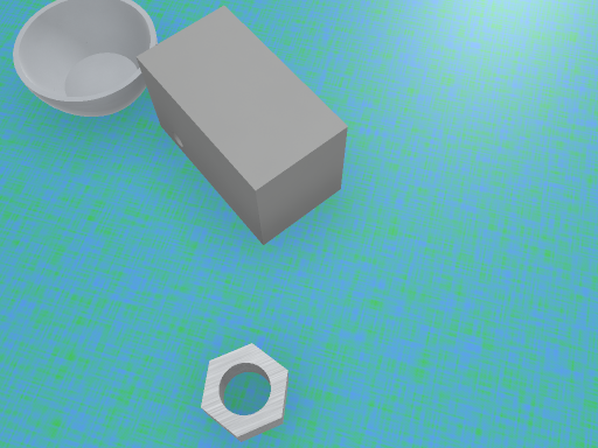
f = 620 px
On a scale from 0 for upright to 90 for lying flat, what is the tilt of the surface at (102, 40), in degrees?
about 35 deg

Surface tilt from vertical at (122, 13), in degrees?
about 13 deg

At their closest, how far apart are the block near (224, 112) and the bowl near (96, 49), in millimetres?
about 10 millimeters

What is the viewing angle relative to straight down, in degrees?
about 26 deg

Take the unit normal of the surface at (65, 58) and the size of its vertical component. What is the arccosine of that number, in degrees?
about 54 deg

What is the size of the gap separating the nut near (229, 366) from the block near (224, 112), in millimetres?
about 62 millimeters

